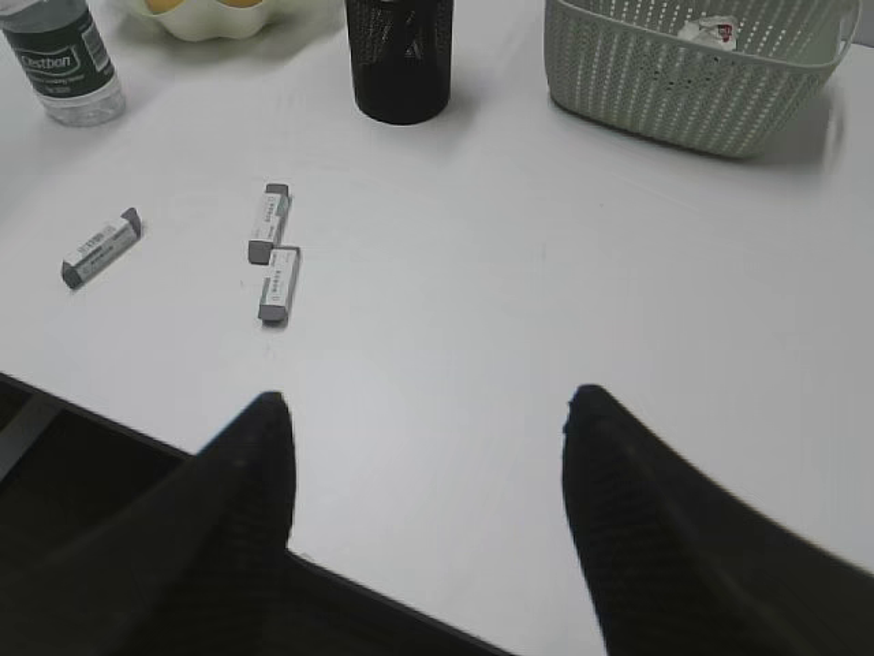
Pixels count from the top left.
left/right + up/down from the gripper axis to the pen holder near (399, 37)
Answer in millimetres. Left 15 mm / up 48 mm.
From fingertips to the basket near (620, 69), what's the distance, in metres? 0.408 m.
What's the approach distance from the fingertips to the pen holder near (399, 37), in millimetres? 392 mm.
